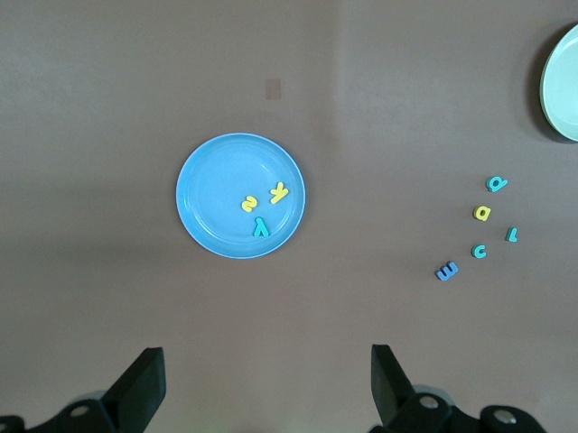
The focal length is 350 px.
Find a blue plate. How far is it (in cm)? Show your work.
Location: (237, 166)
Endpoints: (176, 195), (304, 195)
Span in the image = 304 − 176 = 128 px
Actual span ≈ 19.8 cm
Distance = focal length × actual span / span in the image = 350 × 19.8 / 128 = 54.1 cm
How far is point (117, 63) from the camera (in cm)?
50.2
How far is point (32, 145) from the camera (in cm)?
51.4
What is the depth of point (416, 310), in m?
0.65
